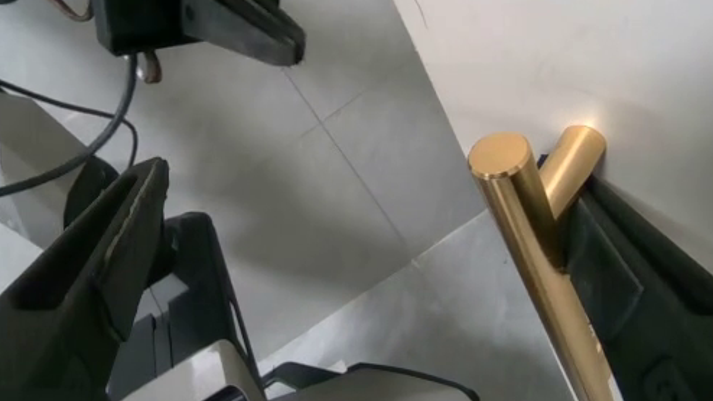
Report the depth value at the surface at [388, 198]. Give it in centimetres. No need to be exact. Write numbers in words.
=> Seventy-six centimetres.
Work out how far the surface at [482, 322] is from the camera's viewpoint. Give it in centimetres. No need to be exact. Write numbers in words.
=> Eighty-two centimetres.
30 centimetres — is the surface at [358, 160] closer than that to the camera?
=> No.
